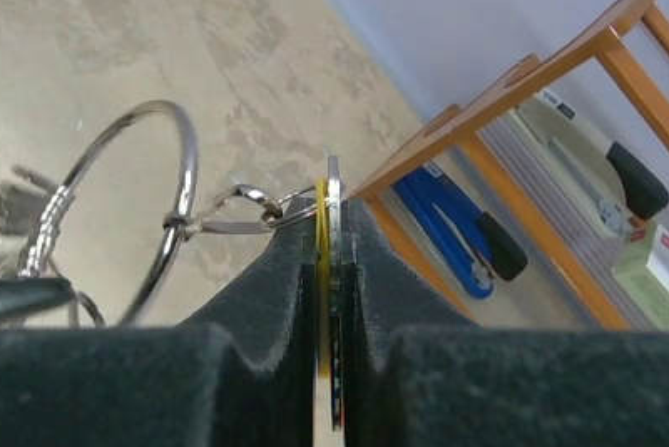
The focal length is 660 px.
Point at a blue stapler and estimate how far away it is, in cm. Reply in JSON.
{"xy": [474, 243], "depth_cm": 63.0}
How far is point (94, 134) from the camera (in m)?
0.518
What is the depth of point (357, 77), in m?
0.707
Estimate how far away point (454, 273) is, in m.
0.649
